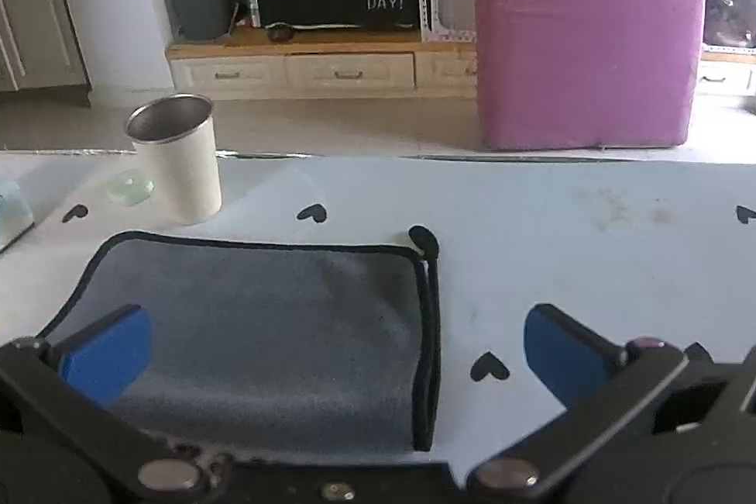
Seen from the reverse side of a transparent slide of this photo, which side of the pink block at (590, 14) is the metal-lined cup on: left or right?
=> Right
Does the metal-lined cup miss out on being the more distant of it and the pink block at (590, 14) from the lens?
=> Yes
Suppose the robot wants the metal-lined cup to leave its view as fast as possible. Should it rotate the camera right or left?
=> Right
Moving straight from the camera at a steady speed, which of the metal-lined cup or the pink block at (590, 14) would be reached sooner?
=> The metal-lined cup
